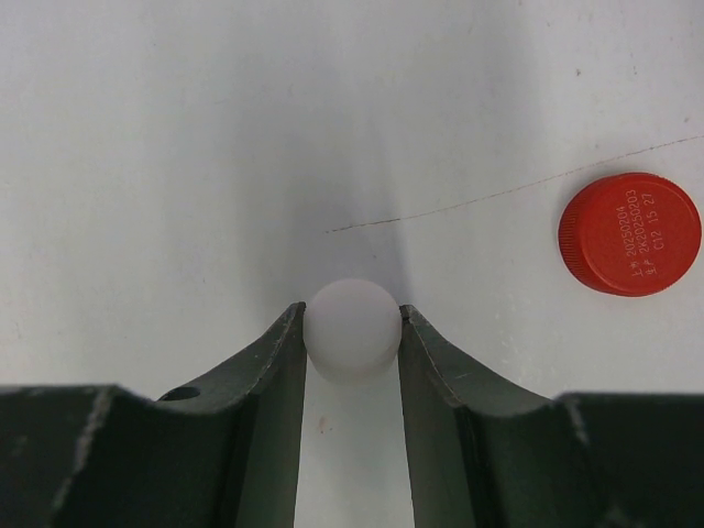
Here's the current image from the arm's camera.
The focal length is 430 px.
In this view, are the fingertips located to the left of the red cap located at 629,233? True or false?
True.

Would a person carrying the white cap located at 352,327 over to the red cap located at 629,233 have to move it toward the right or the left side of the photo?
Right.

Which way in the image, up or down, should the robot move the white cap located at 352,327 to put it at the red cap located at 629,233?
Up.

